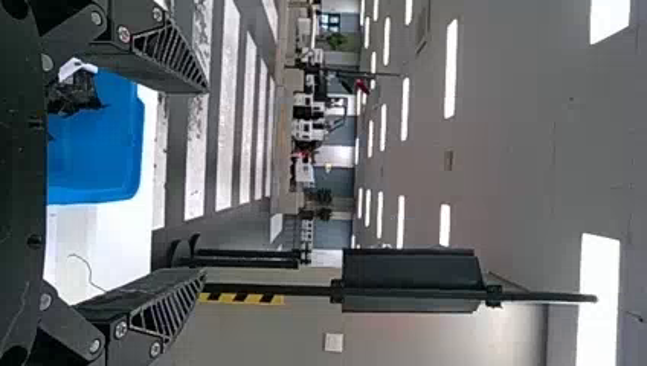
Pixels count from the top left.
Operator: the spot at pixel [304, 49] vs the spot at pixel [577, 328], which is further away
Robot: The spot at pixel [304, 49].
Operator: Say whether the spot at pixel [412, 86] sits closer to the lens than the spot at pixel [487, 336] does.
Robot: Nope.
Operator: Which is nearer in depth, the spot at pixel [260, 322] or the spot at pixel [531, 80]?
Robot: The spot at pixel [260, 322].
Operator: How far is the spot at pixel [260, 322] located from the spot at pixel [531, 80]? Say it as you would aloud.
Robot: Two hundred seventy-five centimetres.
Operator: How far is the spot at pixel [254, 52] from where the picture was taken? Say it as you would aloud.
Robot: Four hundred thirty-four centimetres.
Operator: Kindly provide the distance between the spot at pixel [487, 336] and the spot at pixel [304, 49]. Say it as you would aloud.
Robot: Five hundred ninety-four centimetres.
